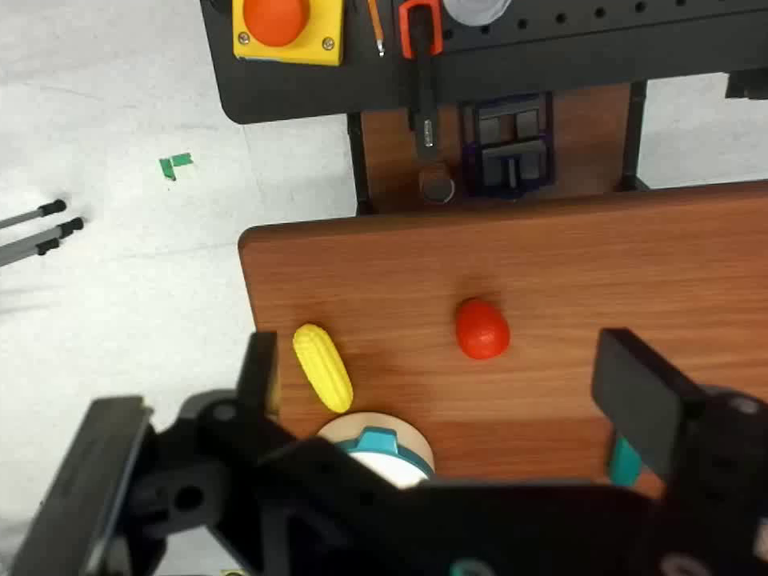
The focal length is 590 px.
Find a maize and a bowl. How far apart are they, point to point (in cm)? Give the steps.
Maize: at (324, 369), depth ~ 48.8 cm
Bowl: at (410, 441), depth ~ 52.3 cm
Gap in the image plane ~ 10.3 cm
Depth gap = 52.3 - 48.8 = 3.5 cm
Total distance = sqrt(gap in the image plane**2 + depth gap**2) = sqrt(10.3**2 + 3.5**2) = 10.9 cm
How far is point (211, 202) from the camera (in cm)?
125.6
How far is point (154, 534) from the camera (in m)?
0.11
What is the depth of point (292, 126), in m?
1.16
